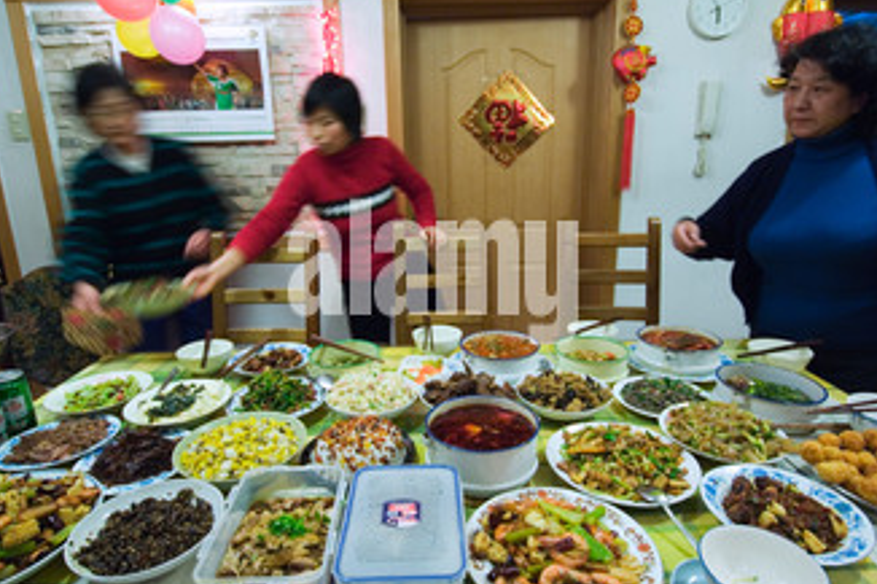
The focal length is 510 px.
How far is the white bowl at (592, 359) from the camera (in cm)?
167.7
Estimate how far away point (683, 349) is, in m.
1.689
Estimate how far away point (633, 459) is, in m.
1.162
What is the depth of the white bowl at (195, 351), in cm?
182.0
